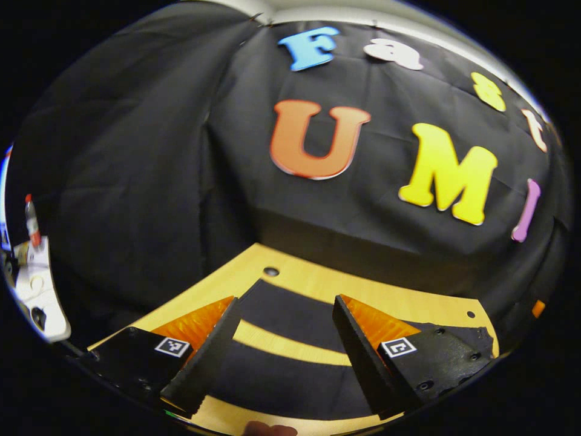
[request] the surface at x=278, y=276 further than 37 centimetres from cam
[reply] Yes
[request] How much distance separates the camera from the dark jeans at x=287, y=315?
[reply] 41 centimetres
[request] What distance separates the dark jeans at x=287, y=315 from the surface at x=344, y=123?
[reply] 70 centimetres
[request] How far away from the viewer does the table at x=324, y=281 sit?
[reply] 59 centimetres
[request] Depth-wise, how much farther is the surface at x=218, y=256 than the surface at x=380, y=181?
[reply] 26 centimetres
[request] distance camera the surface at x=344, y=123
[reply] 59 centimetres
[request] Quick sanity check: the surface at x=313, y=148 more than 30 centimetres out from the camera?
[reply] Yes
